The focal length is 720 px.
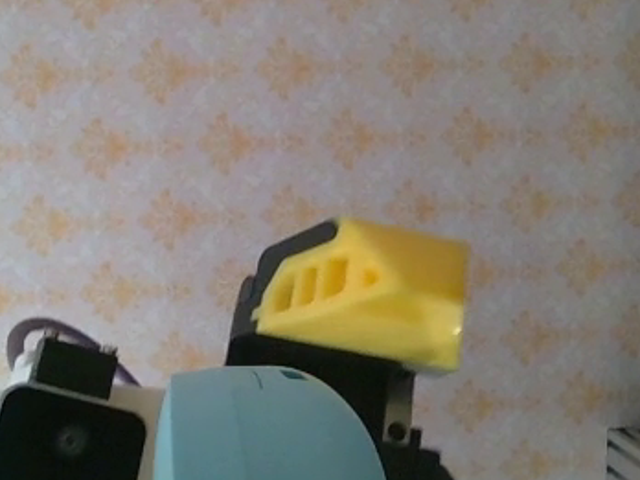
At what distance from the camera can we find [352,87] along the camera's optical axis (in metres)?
0.728

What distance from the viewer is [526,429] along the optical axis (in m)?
0.781

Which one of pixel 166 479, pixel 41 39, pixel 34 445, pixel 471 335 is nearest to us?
pixel 166 479

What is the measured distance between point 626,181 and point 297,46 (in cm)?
37.3

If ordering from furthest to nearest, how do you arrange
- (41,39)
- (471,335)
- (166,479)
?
(471,335)
(41,39)
(166,479)

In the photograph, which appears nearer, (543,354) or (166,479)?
(166,479)

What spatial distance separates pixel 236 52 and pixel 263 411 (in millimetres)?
661

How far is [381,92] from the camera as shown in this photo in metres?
0.732

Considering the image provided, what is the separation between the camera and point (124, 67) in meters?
0.697

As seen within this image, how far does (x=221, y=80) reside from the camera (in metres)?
0.711

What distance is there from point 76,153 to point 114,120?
0.050 metres

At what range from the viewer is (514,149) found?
75.5 cm

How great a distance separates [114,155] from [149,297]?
14.4 cm

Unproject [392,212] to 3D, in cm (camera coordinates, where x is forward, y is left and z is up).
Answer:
(74.3, -7.4, 2.8)

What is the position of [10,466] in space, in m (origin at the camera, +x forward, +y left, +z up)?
(0.173, 0.077, -0.056)

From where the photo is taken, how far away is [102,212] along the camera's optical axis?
27.74 inches

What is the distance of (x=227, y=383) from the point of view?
3.63 inches

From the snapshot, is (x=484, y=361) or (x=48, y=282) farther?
(x=484, y=361)

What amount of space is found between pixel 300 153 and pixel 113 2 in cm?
23.0

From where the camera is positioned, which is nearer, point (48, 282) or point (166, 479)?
point (166, 479)

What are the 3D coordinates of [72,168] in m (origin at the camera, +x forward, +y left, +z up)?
(0.698, 0.242, 0.070)

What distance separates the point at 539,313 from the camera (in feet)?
2.533

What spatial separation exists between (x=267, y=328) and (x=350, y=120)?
556 mm
